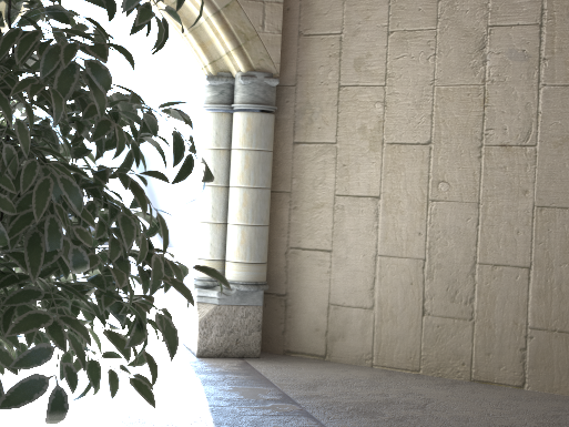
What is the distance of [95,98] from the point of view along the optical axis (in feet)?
4.66

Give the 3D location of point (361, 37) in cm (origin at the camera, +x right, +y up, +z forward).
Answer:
(47, 108, 605)

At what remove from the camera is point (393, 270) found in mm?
5916

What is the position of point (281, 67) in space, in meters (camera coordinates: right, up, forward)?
(-0.02, 0.94, 6.33)

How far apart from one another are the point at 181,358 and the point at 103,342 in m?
0.74

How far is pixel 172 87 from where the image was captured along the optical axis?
7.80 m

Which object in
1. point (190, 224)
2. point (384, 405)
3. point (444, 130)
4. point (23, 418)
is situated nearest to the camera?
point (23, 418)

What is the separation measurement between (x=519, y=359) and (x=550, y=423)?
0.89 m

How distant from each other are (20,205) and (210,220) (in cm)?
478

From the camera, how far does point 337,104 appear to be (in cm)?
612

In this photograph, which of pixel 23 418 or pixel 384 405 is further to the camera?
pixel 384 405

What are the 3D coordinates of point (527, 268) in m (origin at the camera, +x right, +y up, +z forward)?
(1.35, -0.31, 5.51)

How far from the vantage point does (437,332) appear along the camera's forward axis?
18.9ft

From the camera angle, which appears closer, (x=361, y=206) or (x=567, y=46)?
(x=567, y=46)

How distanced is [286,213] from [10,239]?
498 centimetres

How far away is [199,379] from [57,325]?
13.0 feet

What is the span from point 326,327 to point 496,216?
1.28 meters

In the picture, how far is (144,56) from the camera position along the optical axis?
304 inches

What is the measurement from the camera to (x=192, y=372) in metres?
5.46

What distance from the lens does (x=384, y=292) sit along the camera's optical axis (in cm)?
594

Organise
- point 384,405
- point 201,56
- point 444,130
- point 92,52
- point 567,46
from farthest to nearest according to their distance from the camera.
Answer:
point 201,56 > point 444,130 > point 567,46 > point 384,405 > point 92,52

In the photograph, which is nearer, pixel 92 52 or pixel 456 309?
pixel 92 52

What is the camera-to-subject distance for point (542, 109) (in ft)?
18.0
